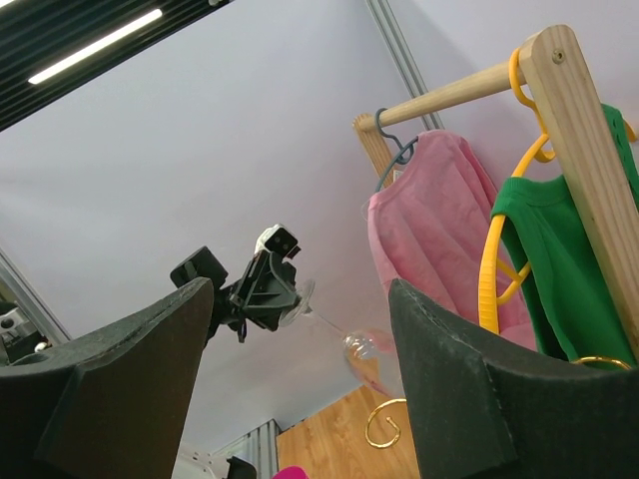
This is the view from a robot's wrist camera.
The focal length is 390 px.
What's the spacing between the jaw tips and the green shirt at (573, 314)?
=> 35.0 centimetres
